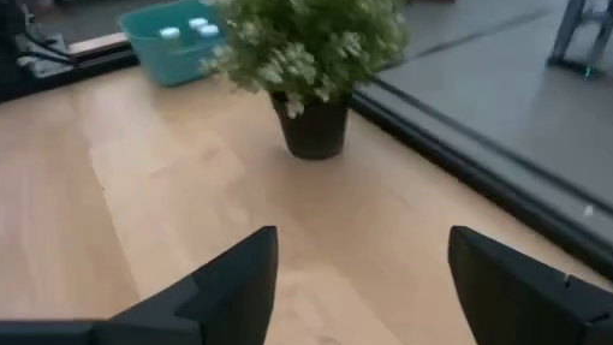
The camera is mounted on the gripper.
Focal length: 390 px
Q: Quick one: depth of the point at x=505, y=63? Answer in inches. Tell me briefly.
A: About 95.8 in.
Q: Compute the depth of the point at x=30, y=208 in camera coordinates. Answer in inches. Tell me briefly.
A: Maybe 15.7 in.
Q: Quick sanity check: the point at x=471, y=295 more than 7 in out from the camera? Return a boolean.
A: False
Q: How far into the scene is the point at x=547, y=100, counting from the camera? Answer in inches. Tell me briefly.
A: Depth: 81.1 in.
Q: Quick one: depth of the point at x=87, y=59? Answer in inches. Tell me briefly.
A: Its depth is about 25.2 in.
